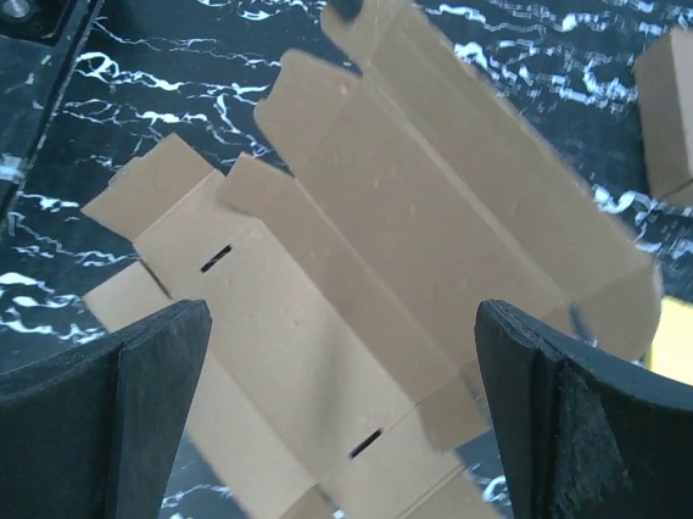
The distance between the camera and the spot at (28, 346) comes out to 345 mm.
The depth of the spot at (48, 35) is 420 mm.
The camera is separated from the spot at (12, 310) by 351 mm.
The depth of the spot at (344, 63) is 462 mm.
